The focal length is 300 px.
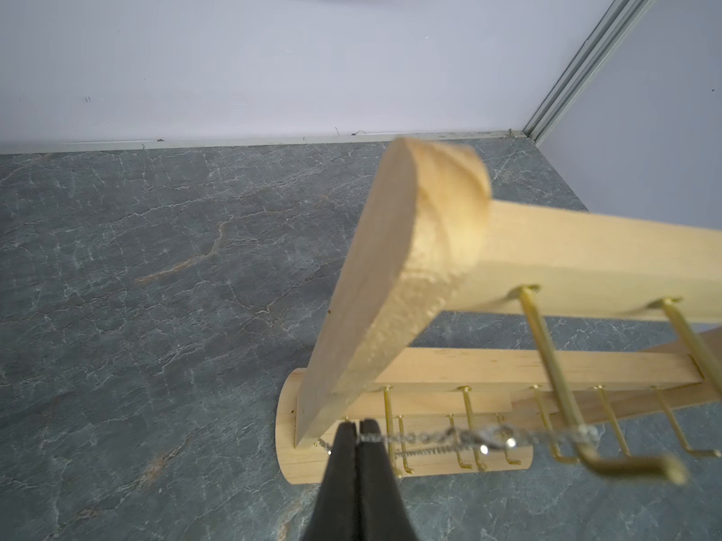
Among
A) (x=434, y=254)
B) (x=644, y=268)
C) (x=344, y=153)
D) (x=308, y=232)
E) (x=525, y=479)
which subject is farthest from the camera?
(x=344, y=153)

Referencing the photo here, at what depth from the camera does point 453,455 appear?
290mm

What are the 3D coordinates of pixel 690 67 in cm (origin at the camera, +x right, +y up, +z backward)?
(49.8, 28.8, -47.5)

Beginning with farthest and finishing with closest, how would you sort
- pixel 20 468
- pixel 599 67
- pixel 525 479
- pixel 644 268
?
1. pixel 599 67
2. pixel 525 479
3. pixel 20 468
4. pixel 644 268

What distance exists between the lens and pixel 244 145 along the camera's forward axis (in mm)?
440

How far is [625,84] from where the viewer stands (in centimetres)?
54.6

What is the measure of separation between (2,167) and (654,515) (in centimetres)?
78.5

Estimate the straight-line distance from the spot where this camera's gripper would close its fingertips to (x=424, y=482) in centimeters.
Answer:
23.6

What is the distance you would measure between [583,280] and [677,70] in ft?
2.230

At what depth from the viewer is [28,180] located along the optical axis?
13.11 inches

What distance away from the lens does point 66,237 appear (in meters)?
0.312

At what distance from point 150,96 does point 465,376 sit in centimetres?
47.9

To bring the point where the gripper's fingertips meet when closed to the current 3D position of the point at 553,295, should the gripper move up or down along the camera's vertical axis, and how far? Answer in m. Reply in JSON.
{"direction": "up", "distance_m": 0.044}

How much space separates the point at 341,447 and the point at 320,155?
17.51 inches

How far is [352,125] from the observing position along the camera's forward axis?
522 mm

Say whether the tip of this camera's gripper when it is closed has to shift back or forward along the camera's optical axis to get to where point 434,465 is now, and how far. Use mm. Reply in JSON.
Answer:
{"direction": "forward", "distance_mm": 186}

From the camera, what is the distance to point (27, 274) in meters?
0.285

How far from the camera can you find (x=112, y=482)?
0.229 meters

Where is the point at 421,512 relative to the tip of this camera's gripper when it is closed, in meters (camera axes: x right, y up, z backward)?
(0.055, -0.148, -0.174)

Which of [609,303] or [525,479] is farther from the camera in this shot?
[525,479]

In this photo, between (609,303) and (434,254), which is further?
(609,303)

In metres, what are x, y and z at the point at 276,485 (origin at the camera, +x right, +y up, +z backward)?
(-0.071, -0.168, -0.253)

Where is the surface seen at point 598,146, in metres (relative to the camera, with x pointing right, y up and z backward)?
(0.452, 0.222, -0.594)

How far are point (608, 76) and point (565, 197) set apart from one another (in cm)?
21.9

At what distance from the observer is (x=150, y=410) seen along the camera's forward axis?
0.257 meters

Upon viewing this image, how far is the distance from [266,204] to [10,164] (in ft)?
0.957
